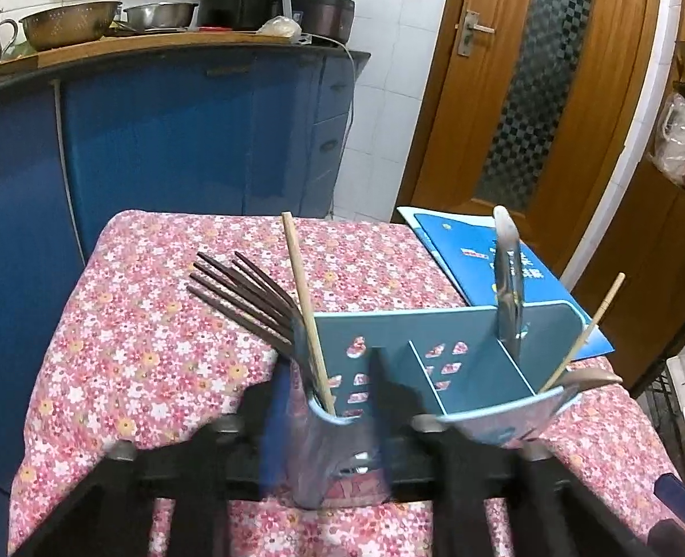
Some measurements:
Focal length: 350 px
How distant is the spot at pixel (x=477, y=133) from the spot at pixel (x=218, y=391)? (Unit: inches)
51.1
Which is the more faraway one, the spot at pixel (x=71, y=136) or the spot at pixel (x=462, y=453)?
spot at pixel (x=71, y=136)
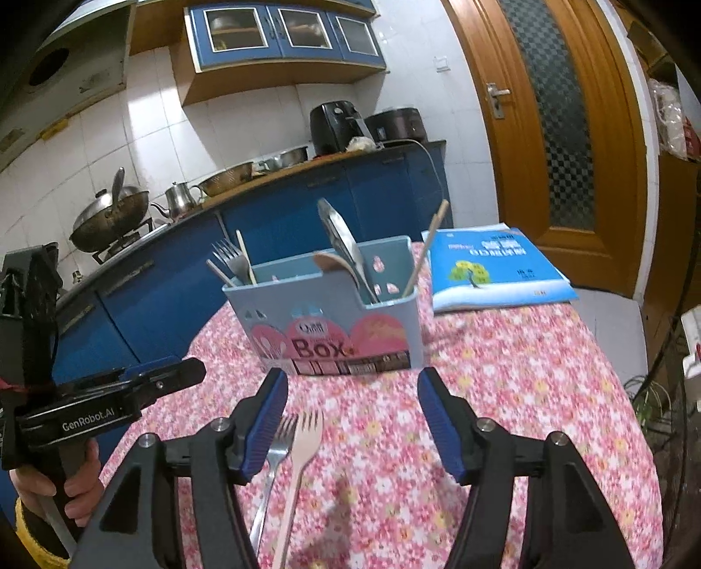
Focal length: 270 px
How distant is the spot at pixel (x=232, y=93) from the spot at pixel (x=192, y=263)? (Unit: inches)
38.3
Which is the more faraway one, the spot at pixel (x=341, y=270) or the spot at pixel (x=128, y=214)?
spot at pixel (x=128, y=214)
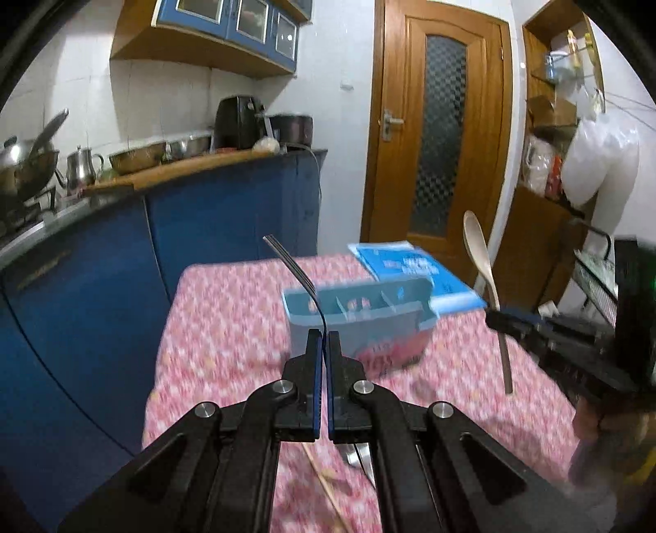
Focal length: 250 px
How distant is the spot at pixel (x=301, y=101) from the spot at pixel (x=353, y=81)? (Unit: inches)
14.1
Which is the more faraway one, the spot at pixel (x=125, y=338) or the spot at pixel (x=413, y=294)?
spot at pixel (x=125, y=338)
